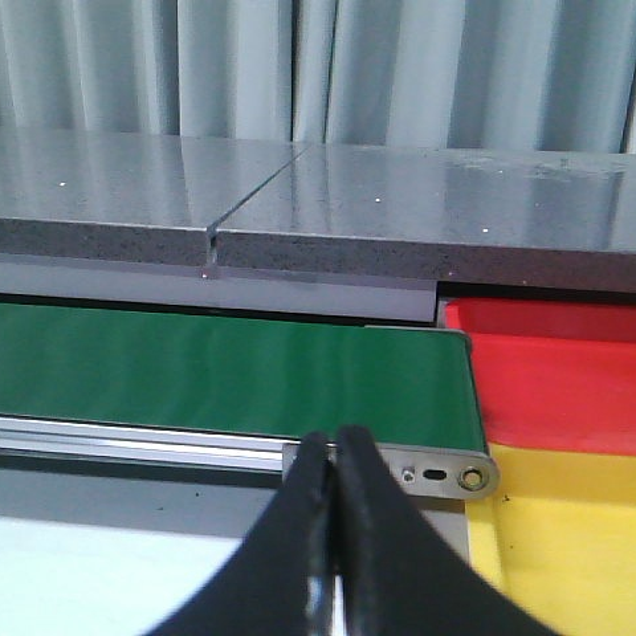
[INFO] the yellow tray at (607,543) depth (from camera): 0.374 metres
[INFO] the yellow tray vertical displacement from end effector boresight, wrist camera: 0.189 metres down
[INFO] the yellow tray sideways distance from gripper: 0.154 metres to the right
